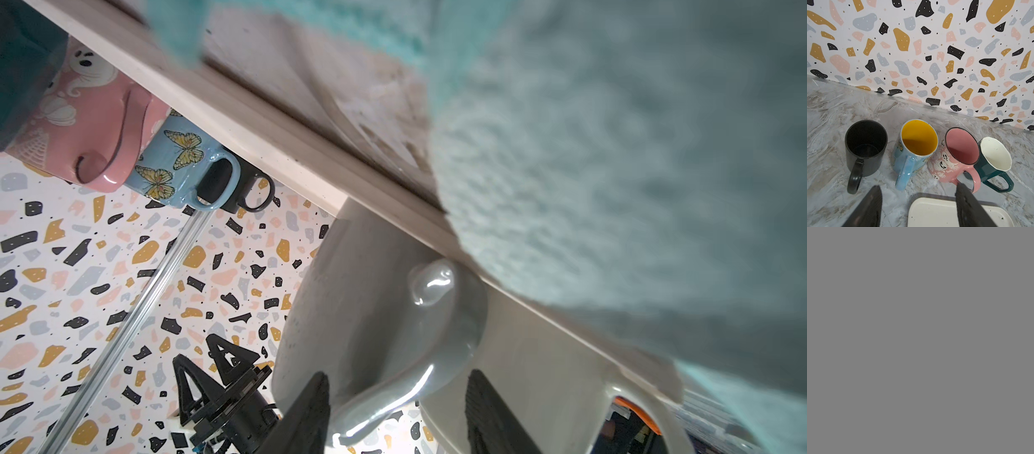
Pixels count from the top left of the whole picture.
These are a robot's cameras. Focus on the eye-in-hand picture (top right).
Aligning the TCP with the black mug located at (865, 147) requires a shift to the left.
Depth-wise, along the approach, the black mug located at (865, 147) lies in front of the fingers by 22.9 centimeters.
